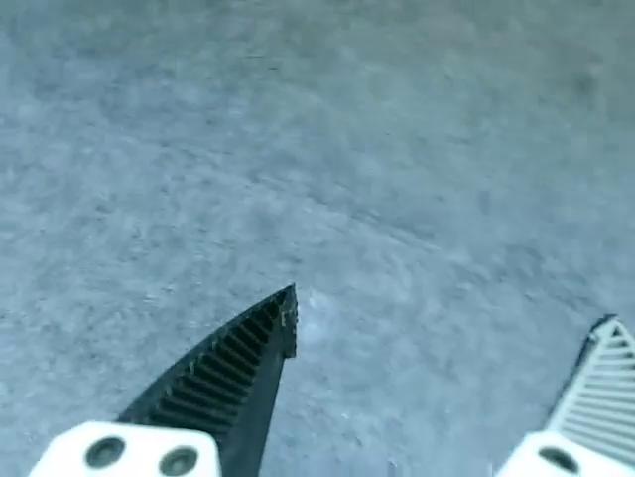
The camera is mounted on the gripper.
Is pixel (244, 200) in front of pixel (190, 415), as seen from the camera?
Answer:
No
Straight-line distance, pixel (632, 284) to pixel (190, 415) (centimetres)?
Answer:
Approx. 23.5 cm
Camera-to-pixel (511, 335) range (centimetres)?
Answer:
Approx. 23.6 cm
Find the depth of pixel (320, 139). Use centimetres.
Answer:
Approx. 24.2 cm
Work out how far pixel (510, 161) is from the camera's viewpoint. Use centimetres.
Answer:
Approx. 23.3 cm
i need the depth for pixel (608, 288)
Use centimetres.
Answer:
Approx. 23.0 cm
